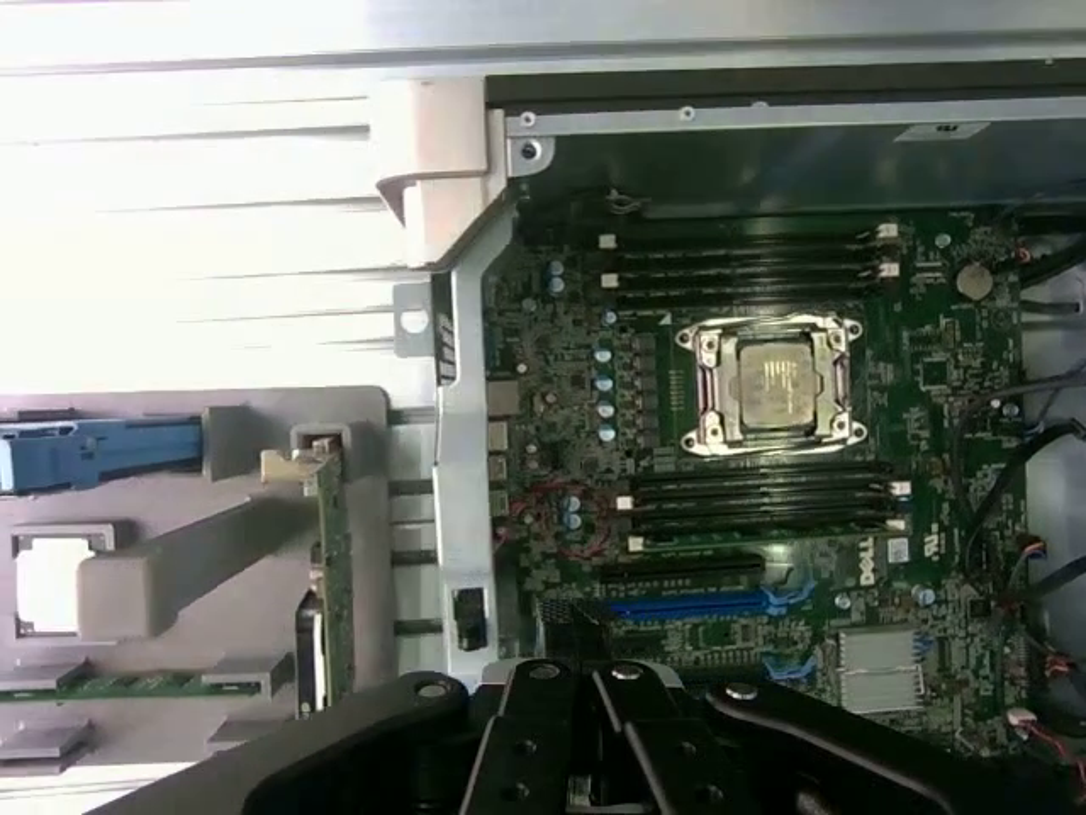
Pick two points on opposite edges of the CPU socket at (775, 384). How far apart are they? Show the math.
Physical span ≈ 8.2 cm
Endpoints: (699, 389), (849, 381)
Span in pixels = √((849 - 699)² + (389 - 381)²) = 150 px
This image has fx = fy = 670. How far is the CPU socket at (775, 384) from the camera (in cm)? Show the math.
Distance = focal length · physical span / span in pixels = 670 · 8.2 / 150 = 36.6 cm
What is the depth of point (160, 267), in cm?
36.8
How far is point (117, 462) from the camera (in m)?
0.26
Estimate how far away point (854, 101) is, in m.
0.21
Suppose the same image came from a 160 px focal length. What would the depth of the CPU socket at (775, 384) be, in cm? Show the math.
Distance = focal length · physical span / span in pixels = 160 · 8.2 / 150 = 8.7 cm
